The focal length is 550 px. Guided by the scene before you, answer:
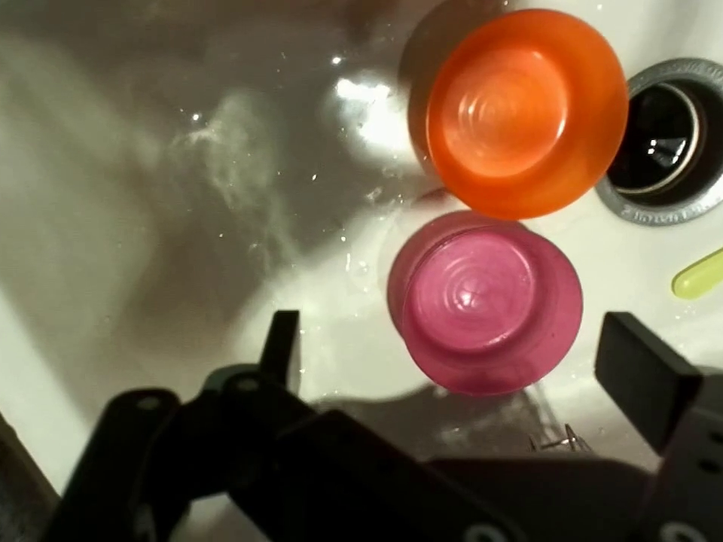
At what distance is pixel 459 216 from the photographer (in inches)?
14.21

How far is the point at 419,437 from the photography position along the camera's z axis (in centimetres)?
42.6

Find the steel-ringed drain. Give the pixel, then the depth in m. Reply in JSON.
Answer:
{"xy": [681, 147], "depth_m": 0.385}

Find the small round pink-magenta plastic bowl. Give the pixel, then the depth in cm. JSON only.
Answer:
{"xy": [481, 301], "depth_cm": 38.8}

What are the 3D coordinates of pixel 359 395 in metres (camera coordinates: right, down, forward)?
(-0.002, 0.093, 0.413)

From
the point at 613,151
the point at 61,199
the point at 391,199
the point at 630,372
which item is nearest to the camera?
the point at 630,372

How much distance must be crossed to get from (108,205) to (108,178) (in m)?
0.017

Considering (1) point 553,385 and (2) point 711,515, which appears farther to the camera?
(1) point 553,385

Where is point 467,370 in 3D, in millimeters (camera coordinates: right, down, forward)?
(73, 69, 387)

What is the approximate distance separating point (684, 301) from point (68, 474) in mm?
399

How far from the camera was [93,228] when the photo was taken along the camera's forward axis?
27.9 cm

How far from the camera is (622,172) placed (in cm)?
38.4

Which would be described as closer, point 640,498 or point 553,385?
point 640,498

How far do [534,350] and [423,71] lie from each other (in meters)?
0.196

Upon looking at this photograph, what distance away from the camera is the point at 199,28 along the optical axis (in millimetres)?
329

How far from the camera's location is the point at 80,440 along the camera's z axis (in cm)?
23.3

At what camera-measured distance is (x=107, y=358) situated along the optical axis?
0.857 feet

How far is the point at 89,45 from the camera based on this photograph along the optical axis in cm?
30.9

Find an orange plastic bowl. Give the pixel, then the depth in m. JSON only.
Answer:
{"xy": [526, 113], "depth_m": 0.339}

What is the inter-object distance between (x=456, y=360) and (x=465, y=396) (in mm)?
40
